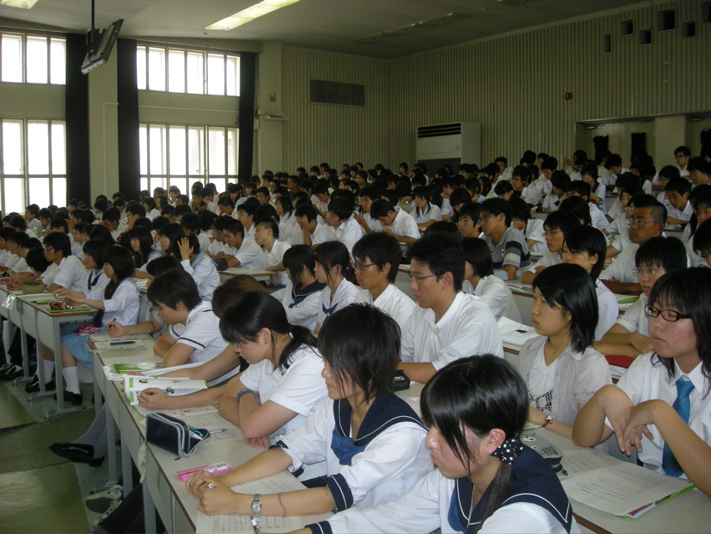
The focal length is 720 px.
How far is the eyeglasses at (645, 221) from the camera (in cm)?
390.0
